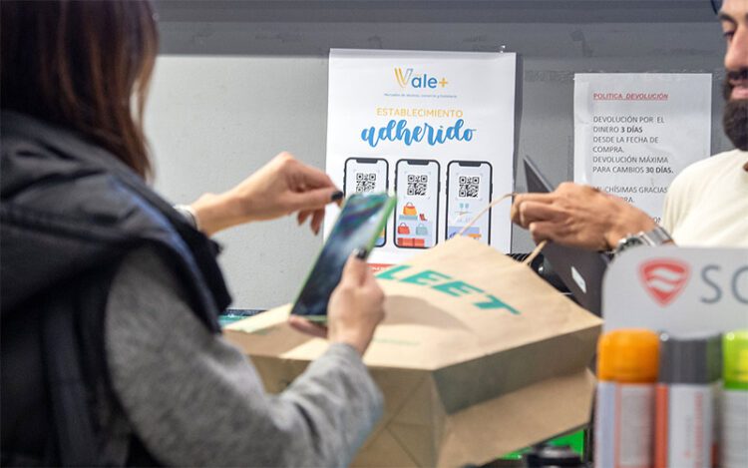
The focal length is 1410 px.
Report the longest visible dimension of the smartphone at pixel (x=340, y=248). roughly 0.14 meters
In this picture, how far from the camera is the wristwatch at pixel (x=643, y=239)? roughly 1.51 meters
